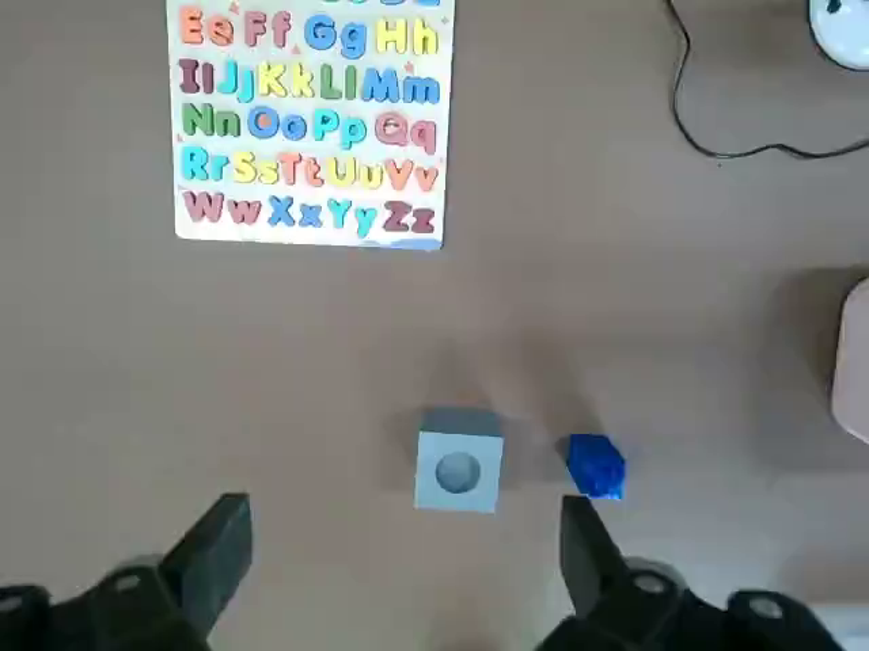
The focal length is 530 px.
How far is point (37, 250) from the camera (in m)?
0.60
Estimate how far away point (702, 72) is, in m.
0.56
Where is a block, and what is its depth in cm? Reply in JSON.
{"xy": [459, 471], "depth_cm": 58.3}
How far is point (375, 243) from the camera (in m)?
0.59
